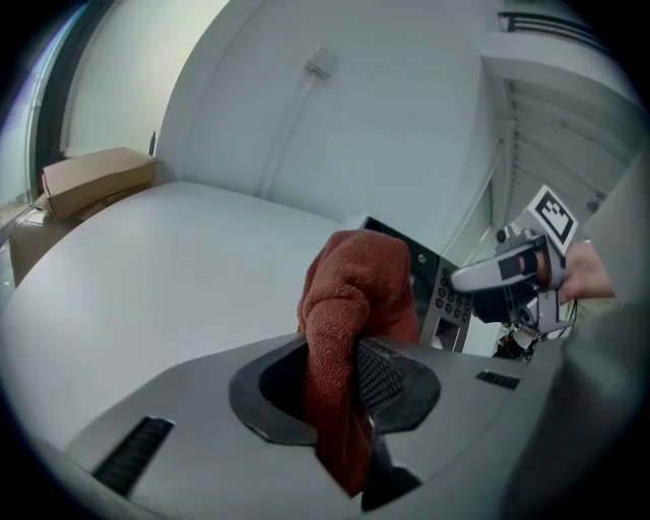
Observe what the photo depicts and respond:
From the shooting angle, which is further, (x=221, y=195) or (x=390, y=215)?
(x=390, y=215)

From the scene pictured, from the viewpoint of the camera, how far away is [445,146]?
667 millimetres

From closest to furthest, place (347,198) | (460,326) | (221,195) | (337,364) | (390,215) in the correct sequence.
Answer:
(337,364), (460,326), (221,195), (347,198), (390,215)

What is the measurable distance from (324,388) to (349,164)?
0.658 m

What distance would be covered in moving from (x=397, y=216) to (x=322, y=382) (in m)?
0.931

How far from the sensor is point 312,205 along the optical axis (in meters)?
0.592

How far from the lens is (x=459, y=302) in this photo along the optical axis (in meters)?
0.127

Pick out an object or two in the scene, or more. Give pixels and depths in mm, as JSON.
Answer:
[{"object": "rust-red cloth", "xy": [350, 304], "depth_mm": 82}]

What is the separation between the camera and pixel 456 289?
12.6cm

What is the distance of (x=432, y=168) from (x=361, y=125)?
0.560m

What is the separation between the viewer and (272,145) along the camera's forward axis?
0.410m

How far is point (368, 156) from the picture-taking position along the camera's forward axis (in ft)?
1.819

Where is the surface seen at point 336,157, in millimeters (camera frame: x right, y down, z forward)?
(38, -376, 514)

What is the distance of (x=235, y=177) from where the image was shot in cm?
41.8

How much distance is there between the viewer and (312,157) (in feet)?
1.584

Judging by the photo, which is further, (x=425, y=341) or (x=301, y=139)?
(x=301, y=139)

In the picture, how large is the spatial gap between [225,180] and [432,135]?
99.5cm

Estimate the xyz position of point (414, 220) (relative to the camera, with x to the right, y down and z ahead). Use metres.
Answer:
(0.597, -0.254, 0.940)
